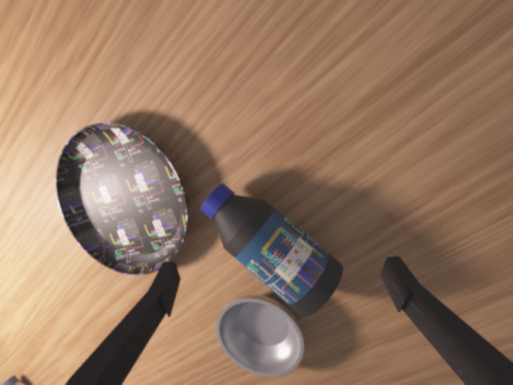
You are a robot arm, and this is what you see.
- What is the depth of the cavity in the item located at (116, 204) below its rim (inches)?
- 0.6 in.
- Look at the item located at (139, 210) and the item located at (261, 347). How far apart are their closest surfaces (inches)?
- 2.8 in.
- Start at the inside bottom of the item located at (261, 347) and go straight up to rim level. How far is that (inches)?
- 0.8 in.
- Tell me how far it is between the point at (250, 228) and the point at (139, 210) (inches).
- 5.8 in.
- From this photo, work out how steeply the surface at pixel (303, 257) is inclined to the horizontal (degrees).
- 47°.
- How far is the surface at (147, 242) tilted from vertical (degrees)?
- 90°.
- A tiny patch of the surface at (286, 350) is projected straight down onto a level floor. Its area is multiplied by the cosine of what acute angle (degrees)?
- 45°.
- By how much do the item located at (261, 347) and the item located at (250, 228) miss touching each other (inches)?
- 0.6 in.
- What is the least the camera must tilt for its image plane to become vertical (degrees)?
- 69°.
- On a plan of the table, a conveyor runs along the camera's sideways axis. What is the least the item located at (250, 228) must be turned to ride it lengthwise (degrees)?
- 37°.
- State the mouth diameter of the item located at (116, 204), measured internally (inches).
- 6.3 in.
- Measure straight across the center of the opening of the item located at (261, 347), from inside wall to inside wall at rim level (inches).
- 3.2 in.
